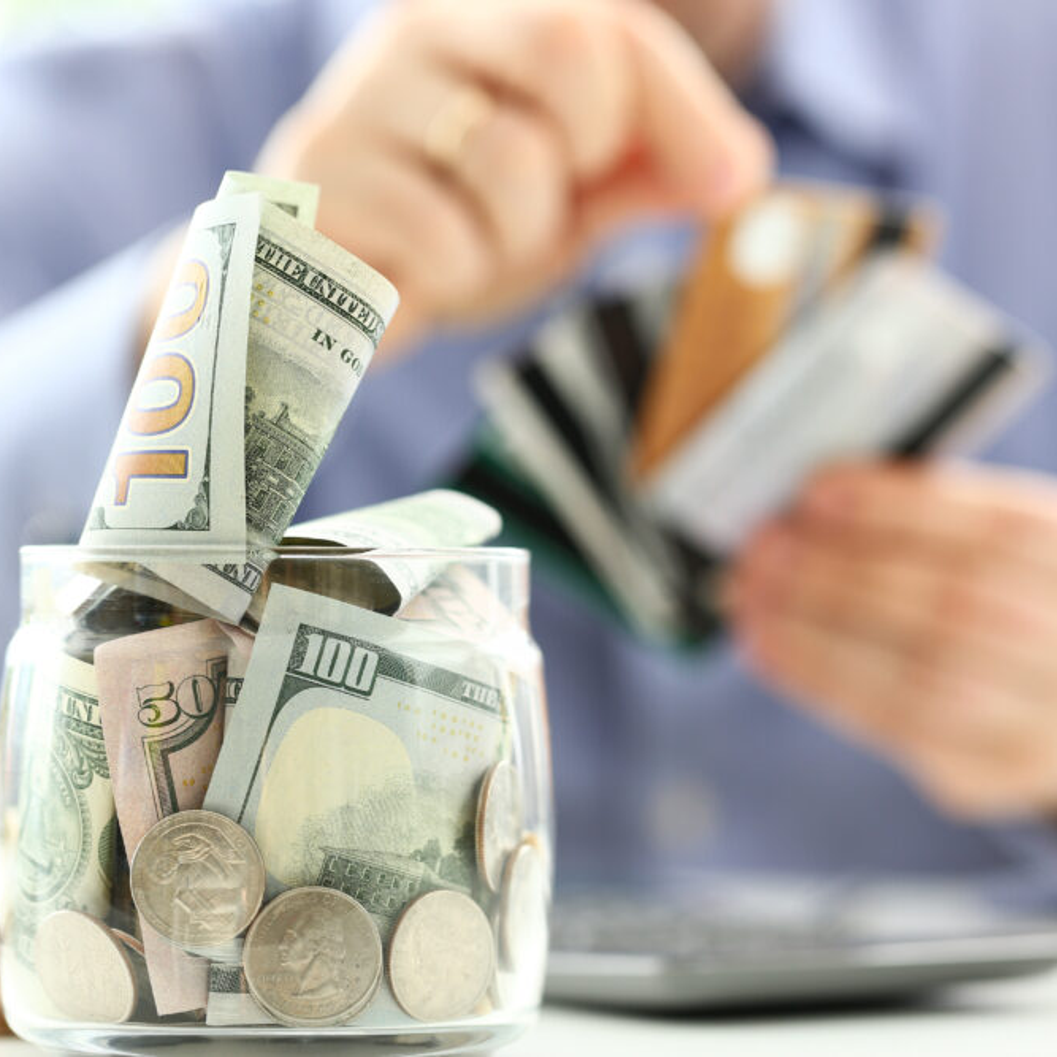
Input: Any idea how wide the rolled hundred dollar bill at pixel (236, 400) is in cm?
Output: approximately 3.6 centimeters
Input: How wide is the silver coin at pixel (197, 878) where the fingers would close on it in cm?
Output: approximately 2.4 centimeters
